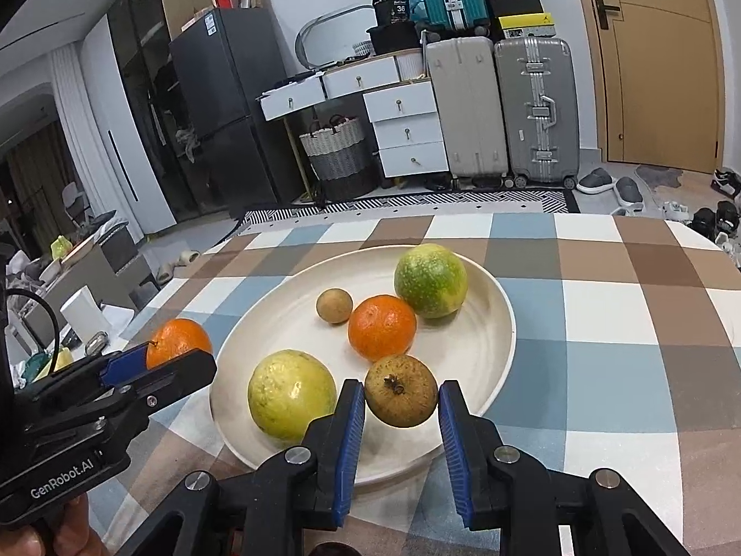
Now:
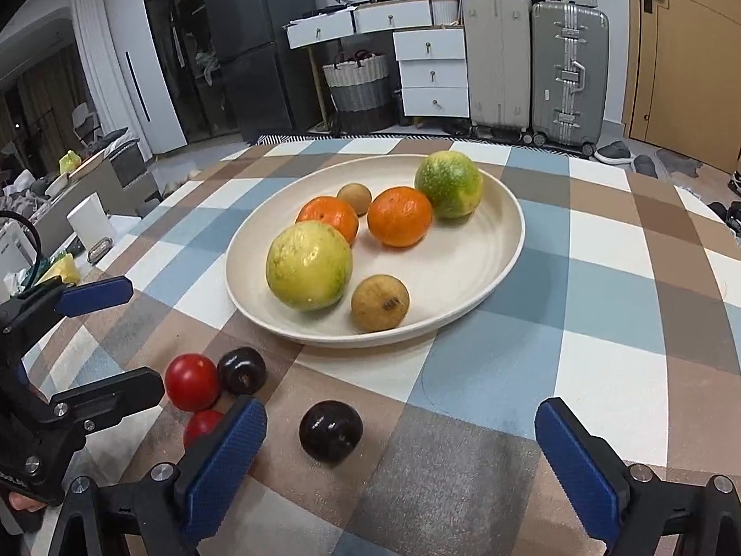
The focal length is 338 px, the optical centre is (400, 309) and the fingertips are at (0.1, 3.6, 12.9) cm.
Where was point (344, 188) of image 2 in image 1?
[323, 295]
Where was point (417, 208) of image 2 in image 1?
[398, 321]
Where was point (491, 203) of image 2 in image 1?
[477, 293]
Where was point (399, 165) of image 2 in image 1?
[379, 258]
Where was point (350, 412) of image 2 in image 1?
[352, 554]
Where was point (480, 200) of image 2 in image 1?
[465, 294]
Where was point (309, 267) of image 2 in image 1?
[298, 399]
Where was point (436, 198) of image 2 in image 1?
[418, 303]
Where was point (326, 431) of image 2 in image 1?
out of view
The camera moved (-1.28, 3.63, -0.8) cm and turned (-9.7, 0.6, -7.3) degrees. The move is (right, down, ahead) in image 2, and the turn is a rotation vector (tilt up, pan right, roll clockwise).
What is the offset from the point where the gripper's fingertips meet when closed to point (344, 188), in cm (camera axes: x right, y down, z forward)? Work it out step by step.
In image 1: (323, 295)
Lens distortion: too large to triangulate
Depth ≈ 25.7 cm
Right of the camera ≈ -4.5 cm
Down from the camera ≈ -9.7 cm
Offset = (right, down, depth) - fingertips = (-4.5, -9.7, 25.7) - (0.1, 3.6, 12.9) = (-4.6, -13.3, 12.8) cm
Between the fingers? no
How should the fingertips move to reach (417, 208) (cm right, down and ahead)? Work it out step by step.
In image 1: (398, 321)
Lens distortion: small
Corrected for the turn = (398, 321) rotated by (9.7, -0.6, 7.3) degrees = (397, 263)
Shift in y = 263 - 208 = 55 px
Pixels from centre = 263 - 309 = -46 px
Depth = (focal length × move down - pixels from centre × move ahead) / shift = (338 × 3.63 - (-46) × (-0.8)) / 55 = (1226.94 - 36.8) / 55 = 1190.14 / 55 = 21.6 cm
Right of the camera = (x - centre x) × depth / focal length = (417 - 400) × 21.6 / 338 = 1.1 cm
Down from the camera = (y - centre y) × depth / focal length = (208 - 309) × 21.6 / 338 = -6.5 cm
Offset = (right, down, depth) - fingertips = (1.1, -6.5, 21.6) - (0.1, 3.6, 12.9) = (1.0, -10.1, 8.7) cm
Between the fingers? no
